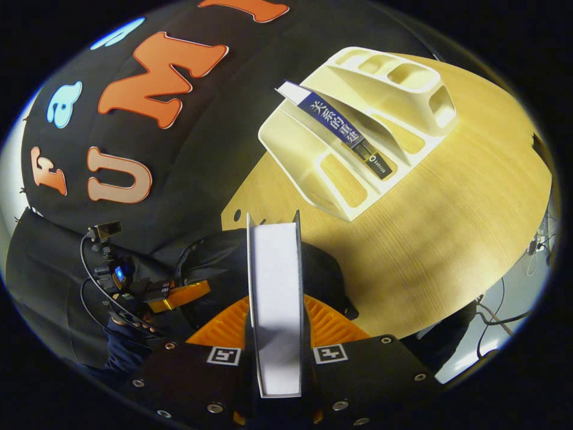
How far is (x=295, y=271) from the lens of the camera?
4.68 inches

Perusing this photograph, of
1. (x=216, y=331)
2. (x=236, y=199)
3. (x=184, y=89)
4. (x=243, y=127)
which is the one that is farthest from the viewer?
(x=236, y=199)

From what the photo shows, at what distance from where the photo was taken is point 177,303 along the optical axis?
0.241 meters

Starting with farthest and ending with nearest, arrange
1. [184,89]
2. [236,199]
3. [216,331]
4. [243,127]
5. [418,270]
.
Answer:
[236,199], [243,127], [184,89], [418,270], [216,331]

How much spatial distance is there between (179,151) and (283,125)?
15.86 inches

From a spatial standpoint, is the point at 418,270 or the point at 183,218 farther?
the point at 183,218

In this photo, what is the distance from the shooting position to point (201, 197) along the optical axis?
0.784 metres

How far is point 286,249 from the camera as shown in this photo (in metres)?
0.124

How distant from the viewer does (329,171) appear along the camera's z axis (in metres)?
0.449

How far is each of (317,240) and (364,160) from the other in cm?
22.0

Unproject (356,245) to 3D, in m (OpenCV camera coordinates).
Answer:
(0.135, 0.064, 0.347)

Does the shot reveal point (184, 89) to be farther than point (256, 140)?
No

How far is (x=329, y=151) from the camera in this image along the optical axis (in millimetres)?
463

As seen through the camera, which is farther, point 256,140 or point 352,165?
point 256,140

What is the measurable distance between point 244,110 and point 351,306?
67.0 centimetres

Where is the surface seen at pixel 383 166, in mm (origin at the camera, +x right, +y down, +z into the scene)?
(176, -99, 306)

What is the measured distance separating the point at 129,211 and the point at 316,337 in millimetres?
931

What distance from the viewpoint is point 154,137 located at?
1.528 ft

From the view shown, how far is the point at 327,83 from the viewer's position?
0.324 metres

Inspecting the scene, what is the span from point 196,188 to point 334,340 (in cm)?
79.3

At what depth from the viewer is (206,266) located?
0.301 m

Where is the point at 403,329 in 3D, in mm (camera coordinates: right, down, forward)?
(200, 210, 216)

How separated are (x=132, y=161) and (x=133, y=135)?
0.122 meters
